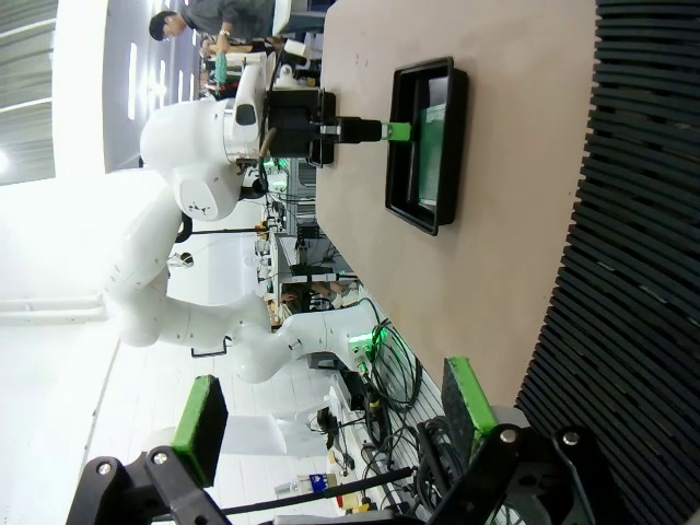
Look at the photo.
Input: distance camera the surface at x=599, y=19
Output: 182 mm
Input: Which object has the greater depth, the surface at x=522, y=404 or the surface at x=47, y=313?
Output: the surface at x=47, y=313
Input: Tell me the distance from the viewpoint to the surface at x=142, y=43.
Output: 4302 mm
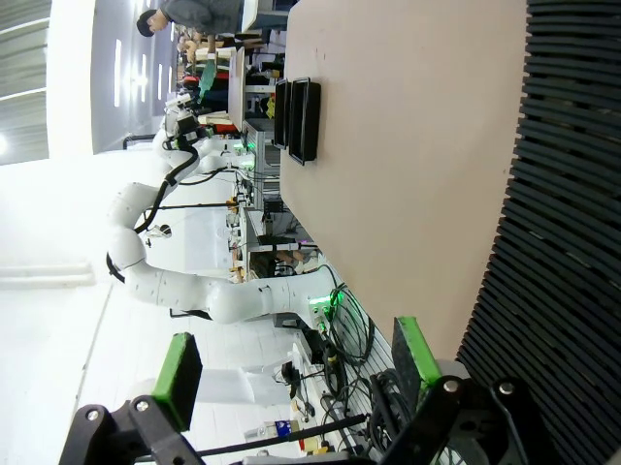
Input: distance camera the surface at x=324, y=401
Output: 1110 mm
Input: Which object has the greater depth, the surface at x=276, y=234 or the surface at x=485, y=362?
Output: the surface at x=276, y=234
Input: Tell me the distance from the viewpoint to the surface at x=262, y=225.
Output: 3166 mm
